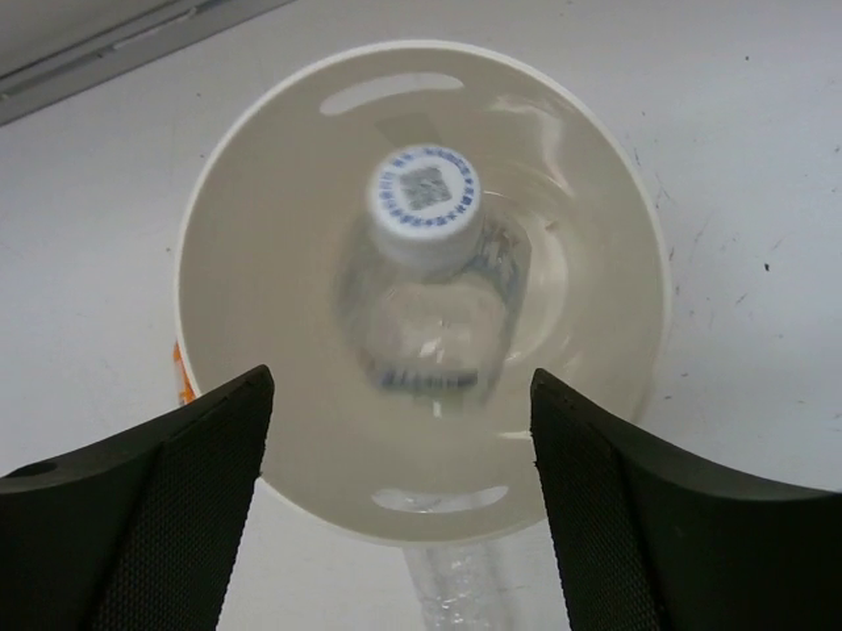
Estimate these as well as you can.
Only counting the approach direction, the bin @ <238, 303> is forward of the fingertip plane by 7.5 cm.
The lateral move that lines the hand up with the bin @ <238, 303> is 7.8 cm to the left.
